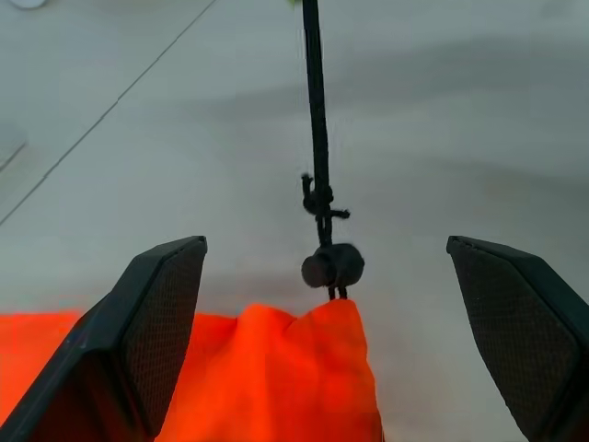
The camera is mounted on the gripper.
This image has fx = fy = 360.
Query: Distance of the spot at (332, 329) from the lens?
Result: 13.8 centimetres.
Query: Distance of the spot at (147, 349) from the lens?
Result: 6.5 centimetres.
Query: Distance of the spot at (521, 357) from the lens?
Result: 7.1 centimetres.
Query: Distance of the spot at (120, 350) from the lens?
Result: 5.7 centimetres.
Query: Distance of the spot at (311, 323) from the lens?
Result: 14.3 centimetres.
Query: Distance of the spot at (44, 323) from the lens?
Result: 17.3 centimetres.
